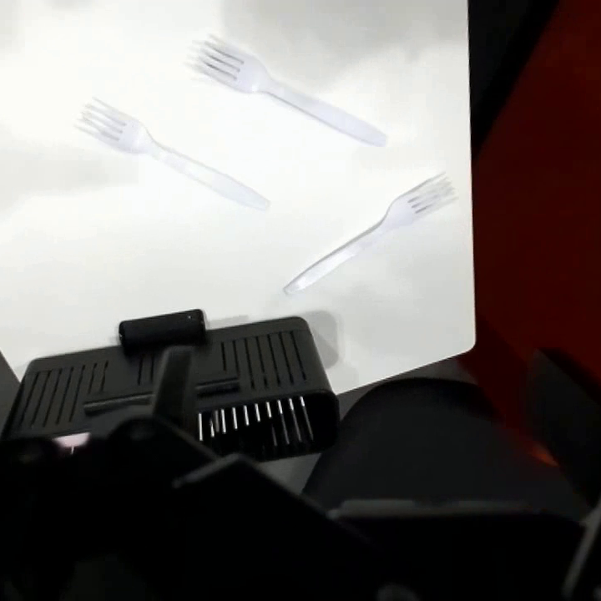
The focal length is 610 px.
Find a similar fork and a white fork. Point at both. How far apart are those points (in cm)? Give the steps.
Similar fork: at (229, 65), depth ~ 44.5 cm
White fork: at (107, 123), depth ~ 45.5 cm
Gap in the image plane ~ 9.9 cm
Depth gap = 45.5 - 44.5 = 1.0 cm
Total distance = sqrt(gap in the image plane**2 + depth gap**2) = sqrt(9.9**2 + 1.0**2) = 10.0 cm
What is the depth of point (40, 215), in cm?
47.9
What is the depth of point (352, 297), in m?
0.540
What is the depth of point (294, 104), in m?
0.461
